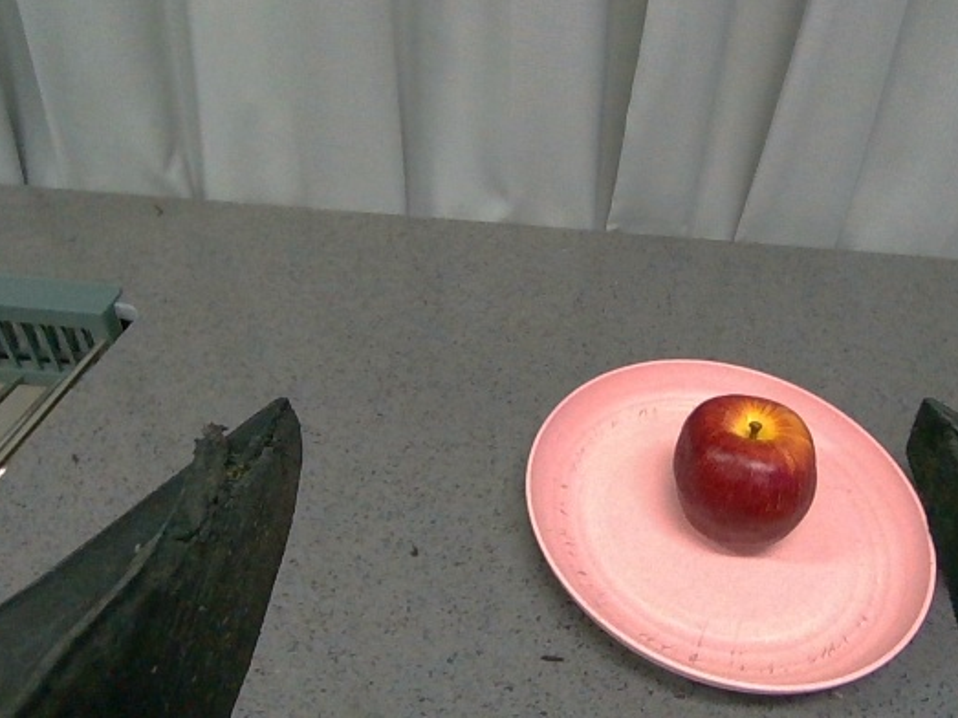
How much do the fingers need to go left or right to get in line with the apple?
4.0 in right
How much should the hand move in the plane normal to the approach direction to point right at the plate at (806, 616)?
5.4 in right, 10.8 in down
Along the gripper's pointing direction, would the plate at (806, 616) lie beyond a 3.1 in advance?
yep
